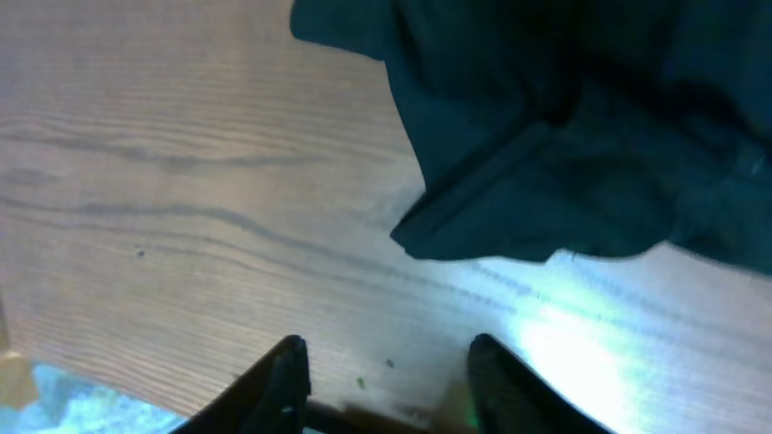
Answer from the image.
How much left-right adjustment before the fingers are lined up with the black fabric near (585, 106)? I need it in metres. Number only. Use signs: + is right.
+0.104
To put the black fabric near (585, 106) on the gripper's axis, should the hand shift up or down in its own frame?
up
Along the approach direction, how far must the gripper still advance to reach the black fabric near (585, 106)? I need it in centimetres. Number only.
13.8
